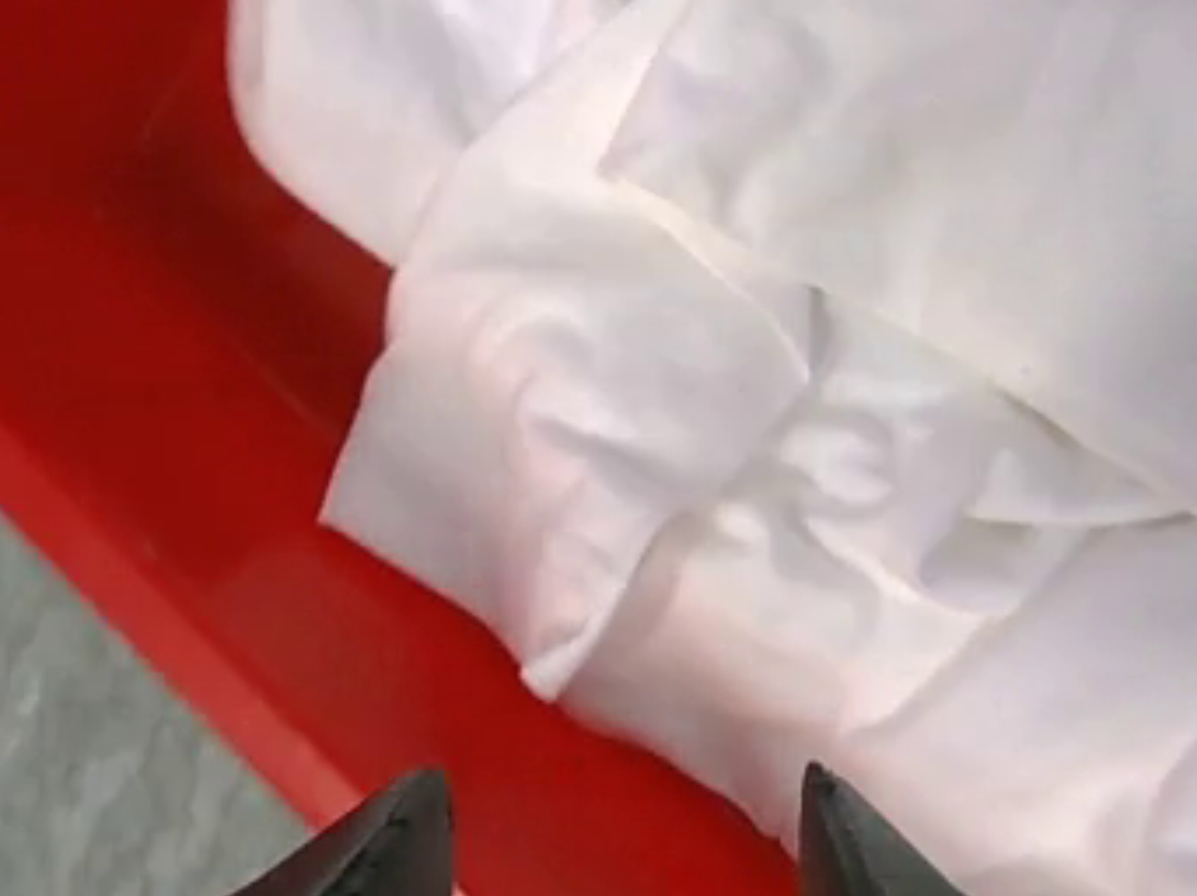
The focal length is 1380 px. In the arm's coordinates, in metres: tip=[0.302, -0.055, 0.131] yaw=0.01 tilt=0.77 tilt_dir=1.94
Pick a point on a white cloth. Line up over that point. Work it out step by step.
White cloth: at (691, 425)
Spot straight below the gripper: (823, 661)
Error right in the image ≈ -0.022 m
Error up in the image ≈ 0.039 m
Image right, in the arm's axes = (cos(yaw), sin(yaw)) = (cos(0.01), sin(0.01)) = (1.000, 0.010)
Image up, in the arm's axes = (-sin(yaw), cos(yaw)) = (-0.010, 1.000)
Move = error right · image right + error up · image up = -0.022 · (1.000, 0.010) + 0.039 · (-0.010, 1.000) = (-0.022, 0.039) m
New position = tip + move = (0.302, -0.055) + (-0.022, 0.039) = (0.280, -0.016) m
Distance to move = √((-0.022)² + 0.039²) = 0.045 m
Lined up already (within 0.02 m)? 0.045 ≥ 0.02, so no
